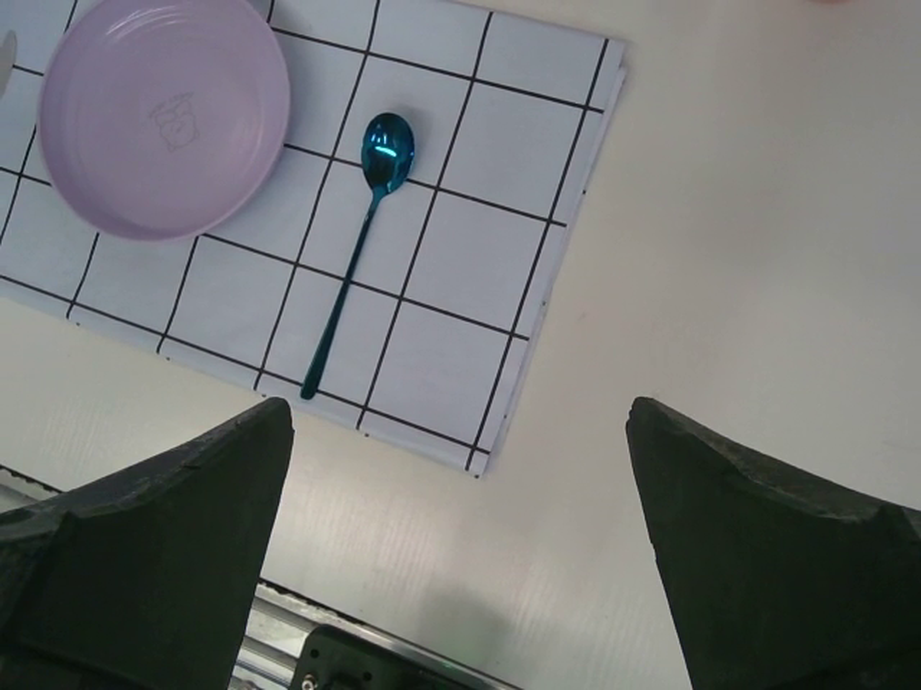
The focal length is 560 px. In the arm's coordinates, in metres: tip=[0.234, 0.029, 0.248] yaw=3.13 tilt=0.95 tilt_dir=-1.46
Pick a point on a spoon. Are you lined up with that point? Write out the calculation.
Spoon: pixel (389, 147)
Going straight down, the gripper lands at: (516, 384)
Error right in the picture: about -0.082 m
Error up in the picture: about 0.159 m
Picture right, in the arm's axes = (cos(yaw), sin(yaw)) = (cos(3.13), sin(3.13)) = (-1.000, 0.012)
Picture up, in the arm's axes = (-sin(yaw), cos(yaw)) = (-0.012, -1.000)
Move = error right * picture right + error up * picture up = -0.082 * (-1.000, 0.012) + 0.159 * (-0.012, -1.000) = (0.080, -0.160) m
New position = tip + move = (0.234, 0.029) + (0.080, -0.160) = (0.314, -0.131) m
Length of the move = sqrt(0.080^2 + (-0.160)^2) = 0.179 m
Lined up (within 0.02 m)? 0.179 >= 0.02, so no
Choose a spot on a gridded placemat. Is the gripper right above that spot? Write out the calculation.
Gridded placemat: pixel (507, 97)
Going straight down, the gripper lands at: (516, 384)
Error right in the picture: about -0.005 m
Error up in the picture: about 0.203 m
Picture right, in the arm's axes = (cos(yaw), sin(yaw)) = (cos(3.13), sin(3.13)) = (-1.000, 0.012)
Picture up, in the arm's axes = (-sin(yaw), cos(yaw)) = (-0.012, -1.000)
Move = error right * picture right + error up * picture up = -0.005 * (-1.000, 0.012) + 0.203 * (-0.012, -1.000) = (0.003, -0.203) m
New position = tip + move = (0.234, 0.029) + (0.003, -0.203) = (0.237, -0.174) m
Length of the move = sqrt(0.003^2 + (-0.203)^2) = 0.203 m
Lined up (within 0.02 m)? 0.203 >= 0.02, so no
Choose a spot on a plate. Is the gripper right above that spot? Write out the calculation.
Plate: pixel (164, 108)
Going straight down, the gripper lands at: (516, 384)
Error right in the picture: about -0.266 m
Error up in the picture: about 0.211 m
Picture right, in the arm's axes = (cos(yaw), sin(yaw)) = (cos(3.13), sin(3.13)) = (-1.000, 0.012)
Picture up, in the arm's axes = (-sin(yaw), cos(yaw)) = (-0.012, -1.000)
Move = error right * picture right + error up * picture up = -0.266 * (-1.000, 0.012) + 0.211 * (-0.012, -1.000) = (0.263, -0.214) m
New position = tip + move = (0.234, 0.029) + (0.263, -0.214) = (0.497, -0.185) m
Length of the move = sqrt(0.263^2 + (-0.214)^2) = 0.339 m
Lined up (within 0.02 m)? 0.339 >= 0.02, so no
